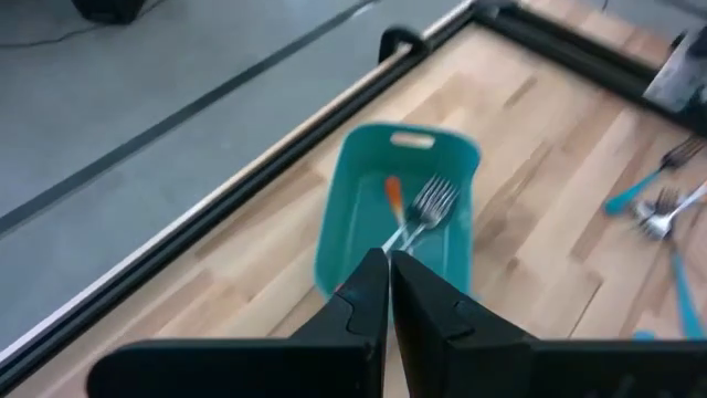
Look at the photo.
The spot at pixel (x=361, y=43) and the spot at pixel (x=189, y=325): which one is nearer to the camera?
The spot at pixel (x=189, y=325).

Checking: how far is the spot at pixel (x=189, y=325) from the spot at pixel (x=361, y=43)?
~1.872 m.

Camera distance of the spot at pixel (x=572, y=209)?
~0.427 m.

